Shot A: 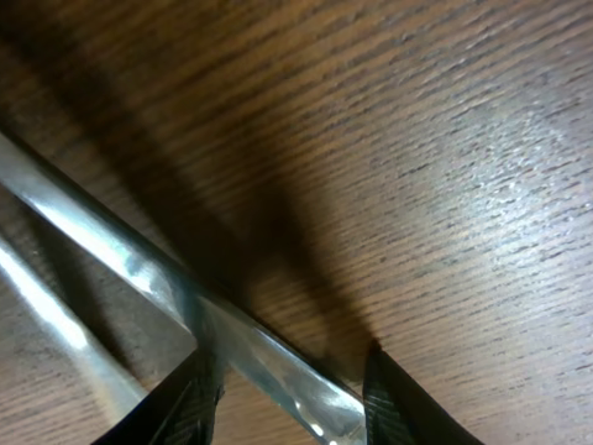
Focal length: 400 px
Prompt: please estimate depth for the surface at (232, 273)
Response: Approx. 0.083 m.

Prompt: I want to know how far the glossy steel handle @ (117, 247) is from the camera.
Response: Approx. 0.078 m.

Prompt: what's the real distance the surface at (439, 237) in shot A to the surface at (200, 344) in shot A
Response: Approx. 0.057 m.

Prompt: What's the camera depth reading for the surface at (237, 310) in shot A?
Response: Approx. 0.087 m.

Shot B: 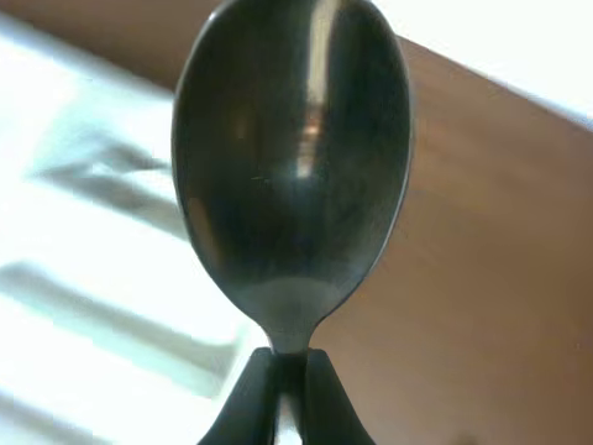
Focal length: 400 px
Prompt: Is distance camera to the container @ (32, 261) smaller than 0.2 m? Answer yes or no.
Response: No.

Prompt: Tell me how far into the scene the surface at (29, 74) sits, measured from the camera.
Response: Approx. 0.363 m.

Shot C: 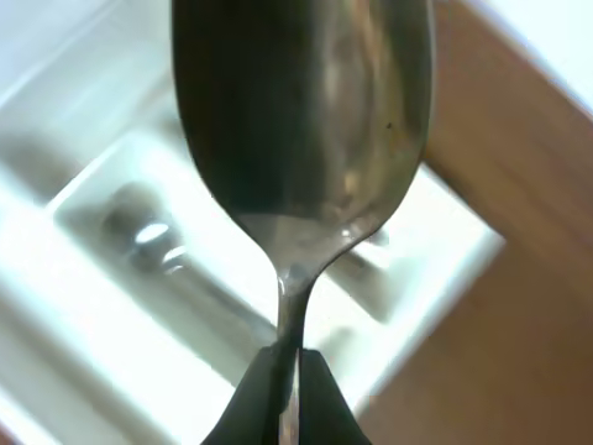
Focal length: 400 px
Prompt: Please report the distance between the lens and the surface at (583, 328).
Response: Approx. 0.375 m.

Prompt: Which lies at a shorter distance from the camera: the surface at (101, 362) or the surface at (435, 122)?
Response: The surface at (101, 362).

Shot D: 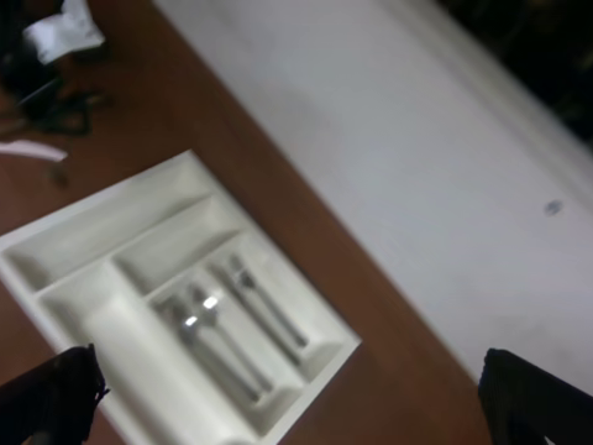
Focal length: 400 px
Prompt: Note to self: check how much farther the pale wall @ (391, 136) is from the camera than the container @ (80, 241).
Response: Approx. 0.101 m.

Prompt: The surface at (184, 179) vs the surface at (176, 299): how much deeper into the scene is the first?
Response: Approx. 0.107 m.

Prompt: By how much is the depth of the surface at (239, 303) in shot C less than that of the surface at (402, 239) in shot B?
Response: 0.053 m.

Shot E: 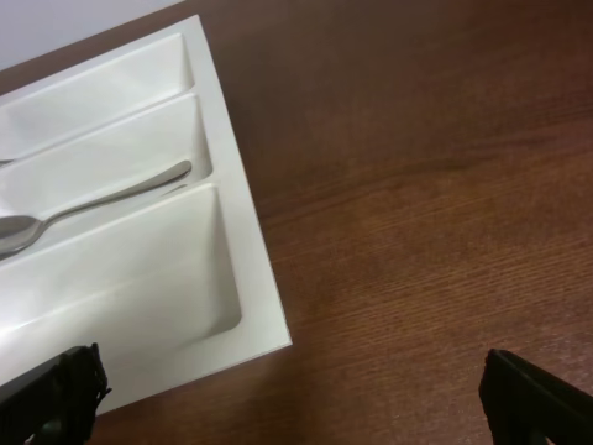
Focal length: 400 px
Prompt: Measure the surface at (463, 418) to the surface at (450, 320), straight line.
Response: Approx. 0.045 m.

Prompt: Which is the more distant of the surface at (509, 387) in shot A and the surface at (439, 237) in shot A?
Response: The surface at (509, 387) in shot A.

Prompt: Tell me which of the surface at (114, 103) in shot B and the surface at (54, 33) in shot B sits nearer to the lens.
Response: The surface at (114, 103) in shot B.

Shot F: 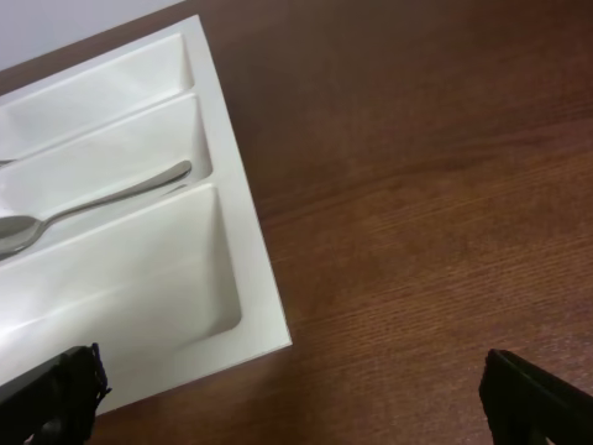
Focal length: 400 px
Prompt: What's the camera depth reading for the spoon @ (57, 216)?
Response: Approx. 0.318 m.

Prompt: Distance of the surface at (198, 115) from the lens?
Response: Approx. 0.298 m.

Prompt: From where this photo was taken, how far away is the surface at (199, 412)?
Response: Approx. 0.205 m.

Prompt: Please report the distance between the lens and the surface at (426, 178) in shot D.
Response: Approx. 0.673 m.

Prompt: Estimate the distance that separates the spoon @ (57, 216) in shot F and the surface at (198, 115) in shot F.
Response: Approx. 0.143 m.

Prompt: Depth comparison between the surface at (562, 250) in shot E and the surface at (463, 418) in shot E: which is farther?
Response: The surface at (562, 250) in shot E.

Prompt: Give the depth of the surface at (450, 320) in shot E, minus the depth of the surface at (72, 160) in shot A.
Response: 0.134 m.

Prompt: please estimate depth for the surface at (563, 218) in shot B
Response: Approx. 0.403 m.

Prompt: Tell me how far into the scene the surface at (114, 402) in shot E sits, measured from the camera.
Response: Approx. 0.159 m.

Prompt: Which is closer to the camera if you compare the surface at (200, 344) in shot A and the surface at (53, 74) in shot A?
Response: The surface at (53, 74) in shot A.

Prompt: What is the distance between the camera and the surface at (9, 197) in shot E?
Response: Approx. 0.312 m.

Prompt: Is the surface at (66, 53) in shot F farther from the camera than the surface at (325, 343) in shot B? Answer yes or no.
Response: Yes.

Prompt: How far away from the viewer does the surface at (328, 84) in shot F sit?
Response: Approx. 0.346 m.

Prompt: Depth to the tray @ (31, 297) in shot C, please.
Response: Approx. 0.321 m.

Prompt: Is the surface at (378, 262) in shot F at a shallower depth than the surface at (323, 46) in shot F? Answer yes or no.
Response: Yes.

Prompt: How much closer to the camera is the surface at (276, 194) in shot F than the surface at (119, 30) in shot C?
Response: 0.058 m.

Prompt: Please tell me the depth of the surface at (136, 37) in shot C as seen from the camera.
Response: Approx. 0.351 m.

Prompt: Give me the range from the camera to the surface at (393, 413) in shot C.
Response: Approx. 0.343 m.

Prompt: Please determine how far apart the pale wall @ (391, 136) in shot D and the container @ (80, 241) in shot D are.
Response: Approx. 0.520 m.

